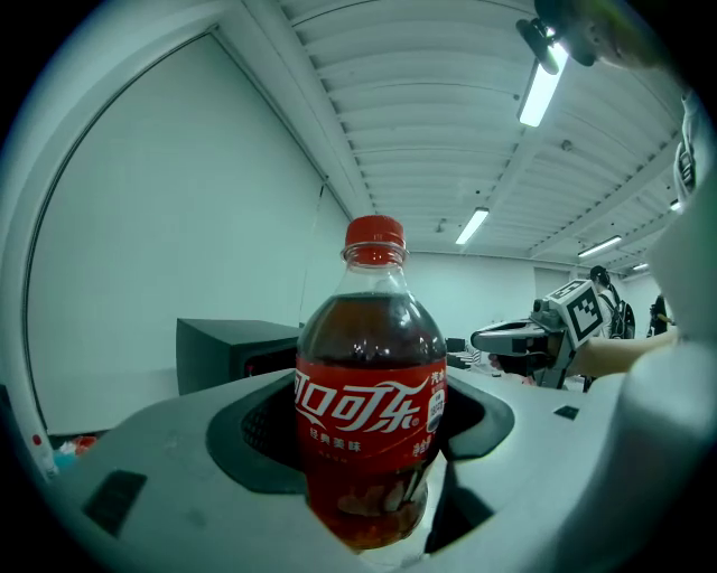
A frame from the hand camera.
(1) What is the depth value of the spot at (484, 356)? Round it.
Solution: 2.6 m
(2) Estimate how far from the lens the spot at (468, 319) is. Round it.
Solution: 3.3 m
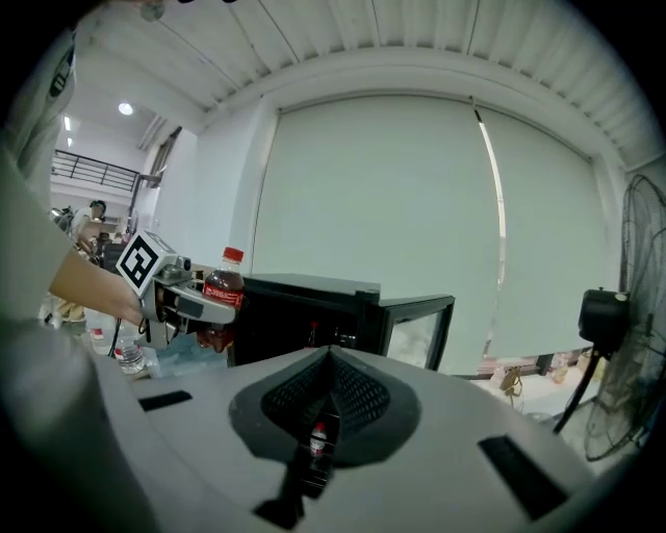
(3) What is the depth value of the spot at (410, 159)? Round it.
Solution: 0.8 m
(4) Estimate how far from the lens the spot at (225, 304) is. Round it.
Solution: 0.2 m
